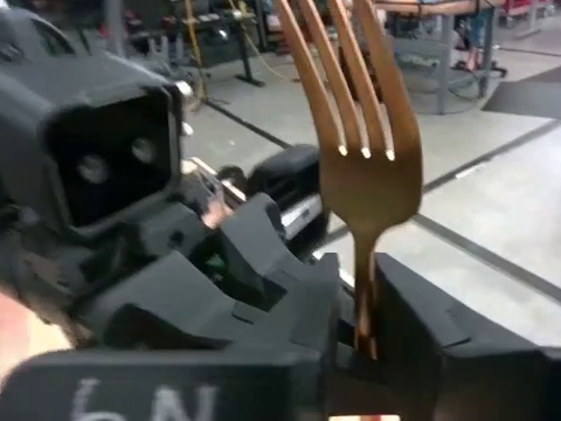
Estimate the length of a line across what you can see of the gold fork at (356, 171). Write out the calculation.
Actual size ≈ 2.5 cm
Endpoints: (321, 180), (421, 157)
Size in pixels = sqrt((421 - 321)^2 + (180 - 157)^2) = 103 px
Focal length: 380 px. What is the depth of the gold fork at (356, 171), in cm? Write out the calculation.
Distance = focal length * actual size / size in pixels = 380 * 2.5 / 103 = 9.2 cm
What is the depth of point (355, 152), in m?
0.088
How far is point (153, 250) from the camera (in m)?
0.133
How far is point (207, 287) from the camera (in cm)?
11.4
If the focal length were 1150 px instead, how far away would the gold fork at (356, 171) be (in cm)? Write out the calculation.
Distance = focal length * actual size / size in pixels = 1150 * 2.5 / 103 = 27.9 cm
